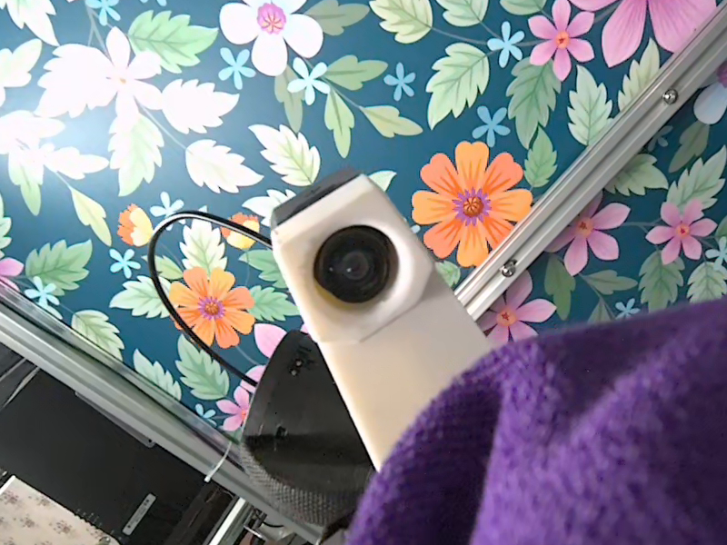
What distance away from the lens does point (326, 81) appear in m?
0.580

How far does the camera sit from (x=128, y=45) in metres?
0.596

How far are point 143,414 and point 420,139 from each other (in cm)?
41.4

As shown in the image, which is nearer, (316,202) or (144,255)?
(316,202)

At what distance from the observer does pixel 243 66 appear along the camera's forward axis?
0.586 m

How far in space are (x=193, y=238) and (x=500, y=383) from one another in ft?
2.042

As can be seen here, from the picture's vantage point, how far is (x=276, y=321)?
681 mm

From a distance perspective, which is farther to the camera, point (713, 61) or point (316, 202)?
point (713, 61)

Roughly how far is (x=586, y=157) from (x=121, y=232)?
46.4cm

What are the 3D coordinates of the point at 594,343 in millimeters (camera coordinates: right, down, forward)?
(27, 8, 67)

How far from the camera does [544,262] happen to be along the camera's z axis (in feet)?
2.048

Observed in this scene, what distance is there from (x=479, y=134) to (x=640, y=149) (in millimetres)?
158

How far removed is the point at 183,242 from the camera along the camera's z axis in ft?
2.178

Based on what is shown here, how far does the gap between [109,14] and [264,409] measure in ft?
1.502

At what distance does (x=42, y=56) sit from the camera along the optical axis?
61.2cm

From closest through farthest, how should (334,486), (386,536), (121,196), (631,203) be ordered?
(386,536), (334,486), (631,203), (121,196)

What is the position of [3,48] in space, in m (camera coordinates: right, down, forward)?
(-0.311, -0.183, 0.615)

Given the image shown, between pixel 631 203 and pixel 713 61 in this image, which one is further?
pixel 631 203

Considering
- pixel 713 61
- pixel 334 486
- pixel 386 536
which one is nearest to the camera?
pixel 386 536

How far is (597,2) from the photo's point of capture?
521mm

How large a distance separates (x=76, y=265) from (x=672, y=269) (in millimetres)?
620

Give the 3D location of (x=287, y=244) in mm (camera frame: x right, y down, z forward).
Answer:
(-18, -6, 162)

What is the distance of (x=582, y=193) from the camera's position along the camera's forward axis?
0.552m
